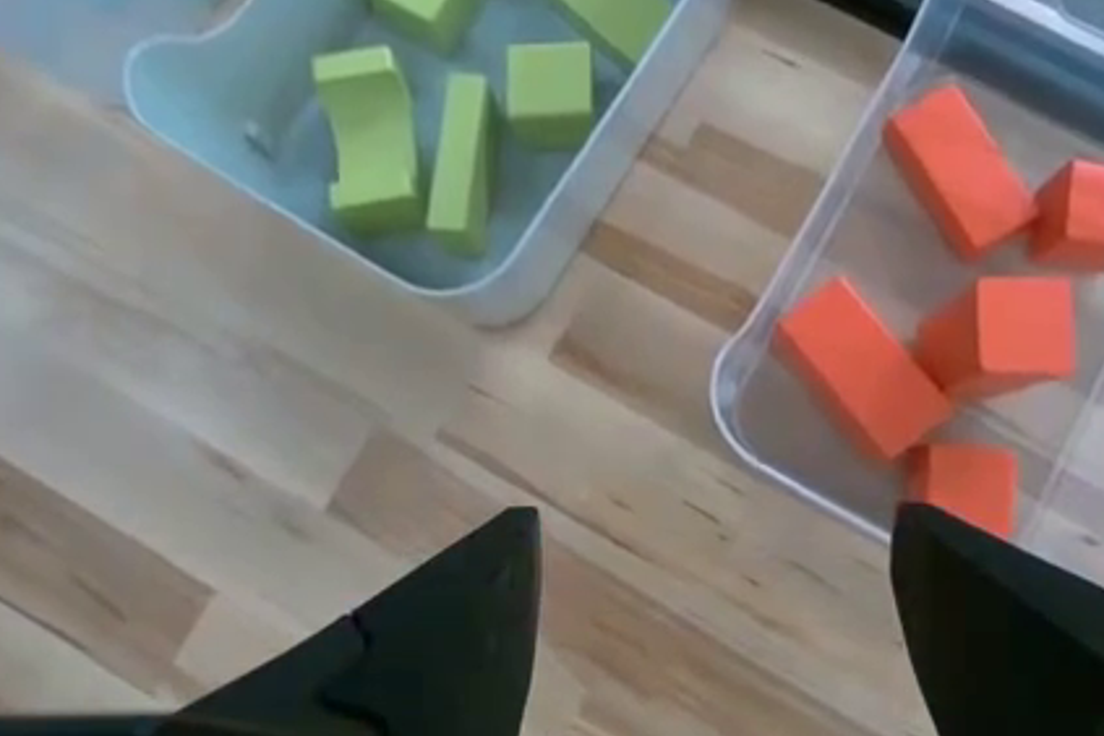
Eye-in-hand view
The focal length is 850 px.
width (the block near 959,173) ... 34 millimetres.
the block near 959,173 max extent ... 62 millimetres.
